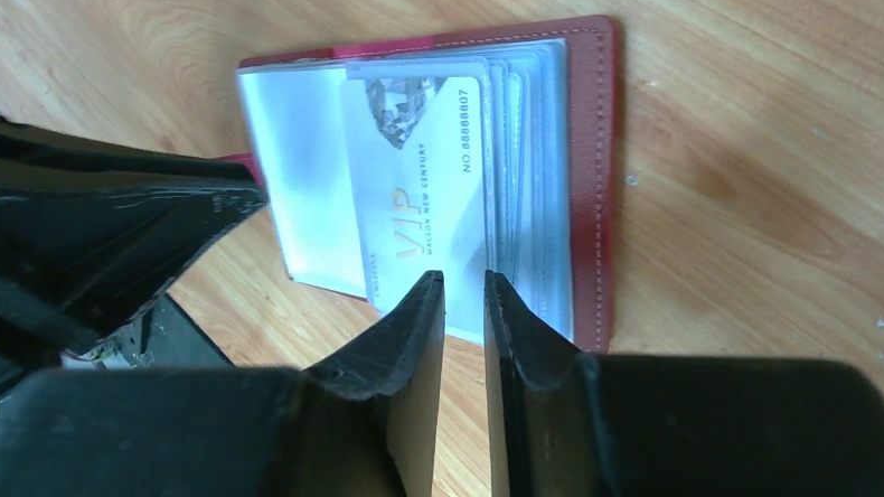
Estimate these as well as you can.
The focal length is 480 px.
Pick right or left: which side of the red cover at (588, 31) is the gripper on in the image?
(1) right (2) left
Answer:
(2)
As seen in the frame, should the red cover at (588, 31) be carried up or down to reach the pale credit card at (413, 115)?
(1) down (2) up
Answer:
(1)
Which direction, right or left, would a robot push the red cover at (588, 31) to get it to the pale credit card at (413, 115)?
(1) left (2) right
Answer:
(1)
